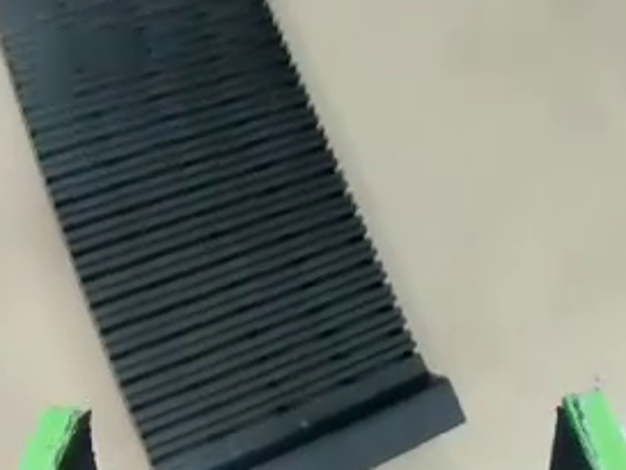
the surface at (581, 26)/the surface at (10, 115) farther from lens: surface at (581, 26)
the surface at (420, 406) depth (from camera) (cm): 47.7
d(the surface at (521, 3), the surface at (122, 409)) (cm): 43.5
the surface at (505, 76) depth value (cm): 61.3
the surface at (122, 409) depth value (cm): 46.7
depth of the surface at (143, 74) (cm): 50.4
depth reading for the surface at (521, 3) (cm): 63.7
